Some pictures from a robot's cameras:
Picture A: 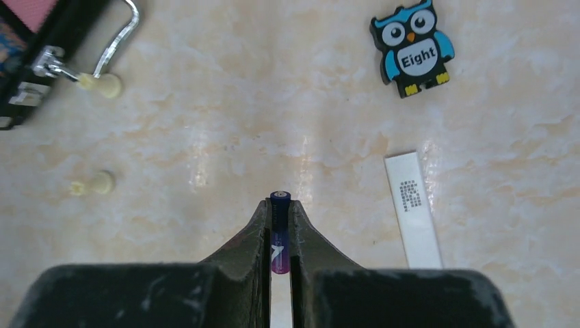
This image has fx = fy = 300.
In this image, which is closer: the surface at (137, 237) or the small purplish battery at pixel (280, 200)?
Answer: The small purplish battery at pixel (280, 200).
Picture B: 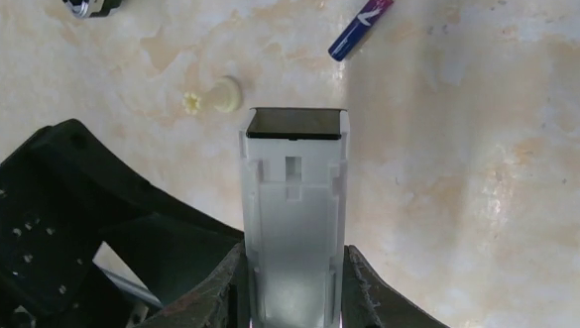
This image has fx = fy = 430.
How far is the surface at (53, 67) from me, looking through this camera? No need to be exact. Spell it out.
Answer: Forty-two centimetres.
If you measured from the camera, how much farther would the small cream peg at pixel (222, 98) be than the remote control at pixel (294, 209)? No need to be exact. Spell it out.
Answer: Eighteen centimetres.
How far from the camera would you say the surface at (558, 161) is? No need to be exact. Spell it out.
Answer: Twenty centimetres.
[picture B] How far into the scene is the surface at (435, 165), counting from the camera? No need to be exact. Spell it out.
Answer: Twenty-four centimetres.
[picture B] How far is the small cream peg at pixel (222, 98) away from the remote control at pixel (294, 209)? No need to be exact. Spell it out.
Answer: Nineteen centimetres.
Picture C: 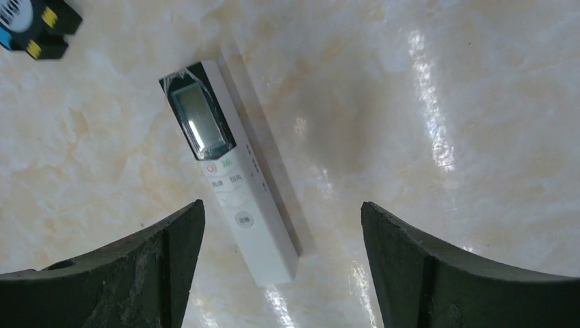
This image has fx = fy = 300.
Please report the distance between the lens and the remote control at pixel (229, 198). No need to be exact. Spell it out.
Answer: Nineteen centimetres.
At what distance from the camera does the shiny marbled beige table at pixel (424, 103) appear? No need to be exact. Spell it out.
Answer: Seventeen centimetres.
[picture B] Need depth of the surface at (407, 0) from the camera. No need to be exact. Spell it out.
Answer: Twenty-two centimetres.
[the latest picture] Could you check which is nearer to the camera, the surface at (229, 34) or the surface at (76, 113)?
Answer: The surface at (229, 34).
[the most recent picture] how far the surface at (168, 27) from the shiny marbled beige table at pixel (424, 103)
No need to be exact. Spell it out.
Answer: Sixteen centimetres.
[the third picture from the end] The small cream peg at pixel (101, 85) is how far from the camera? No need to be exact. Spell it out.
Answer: Twenty-nine centimetres.
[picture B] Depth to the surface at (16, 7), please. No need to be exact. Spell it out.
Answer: Forty-two centimetres.
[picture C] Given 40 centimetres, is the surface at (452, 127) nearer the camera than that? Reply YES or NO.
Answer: YES.
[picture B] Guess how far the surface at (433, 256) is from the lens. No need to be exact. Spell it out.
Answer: Twenty-six centimetres.
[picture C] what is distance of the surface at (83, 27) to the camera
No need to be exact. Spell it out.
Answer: Nineteen centimetres.
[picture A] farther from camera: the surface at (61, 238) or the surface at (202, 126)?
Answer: The surface at (61, 238).
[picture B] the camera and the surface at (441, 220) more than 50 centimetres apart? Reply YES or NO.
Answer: NO.
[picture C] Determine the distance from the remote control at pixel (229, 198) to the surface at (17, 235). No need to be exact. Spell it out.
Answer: Twenty-four centimetres.
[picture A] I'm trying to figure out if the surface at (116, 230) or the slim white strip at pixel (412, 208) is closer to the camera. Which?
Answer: The slim white strip at pixel (412, 208).
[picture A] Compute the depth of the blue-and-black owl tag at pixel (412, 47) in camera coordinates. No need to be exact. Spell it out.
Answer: Twenty-three centimetres.
